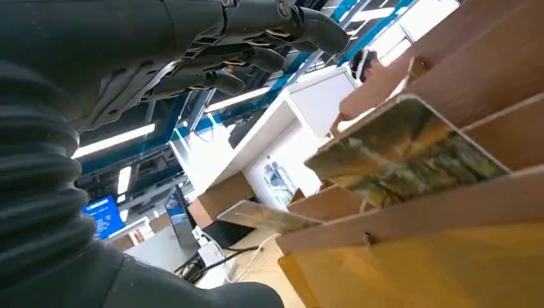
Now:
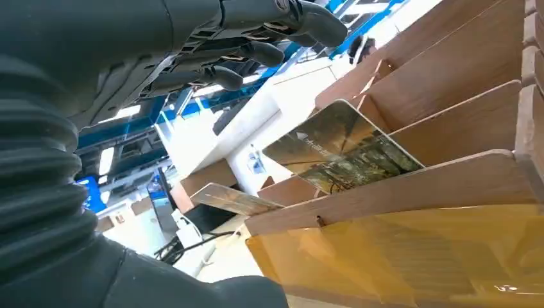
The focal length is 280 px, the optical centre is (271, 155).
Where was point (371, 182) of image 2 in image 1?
[436, 192]
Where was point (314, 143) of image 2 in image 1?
[370, 150]
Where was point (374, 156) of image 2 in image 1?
[445, 162]
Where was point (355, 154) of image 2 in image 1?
[421, 161]
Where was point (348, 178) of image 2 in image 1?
[407, 188]
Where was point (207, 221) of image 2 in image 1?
[226, 236]
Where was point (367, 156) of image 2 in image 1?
[436, 162]
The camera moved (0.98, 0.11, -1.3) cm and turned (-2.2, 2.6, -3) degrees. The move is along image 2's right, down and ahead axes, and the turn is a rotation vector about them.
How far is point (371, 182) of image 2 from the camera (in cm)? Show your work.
In image 1: (436, 192)
Lens distortion: small
Without the rotation = (436, 192) rotated by (2.2, -2.6, 3) degrees = (417, 188)
Disparity in x = 417 - 371 = 46 px
Pixels from centre = 417 - 271 = 146 px
Depth = (focal length * move right - pixels from centre * move ahead) / disparity = (280 * 0.98 - 146 * (-1.3)) / 46 = (274.4 - (-189.8)) / 46 = 464.2 / 46 = 10.1 cm
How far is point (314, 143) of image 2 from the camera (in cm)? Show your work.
In image 1: (370, 150)
Lens distortion: small
Without the rotation = (370, 150) rotated by (2.2, -2.6, 3) degrees = (356, 144)
Disparity in x = 356 - 314 = 42 px
Pixels from centre = 356 - 271 = 85 px
Depth = (focal length * move right - pixels from centre * move ahead) / disparity = (280 * 0.98 - 85 * (-1.3)) / 42 = (274.4 - (-110.5)) / 42 = 384.9 / 42 = 9.2 cm
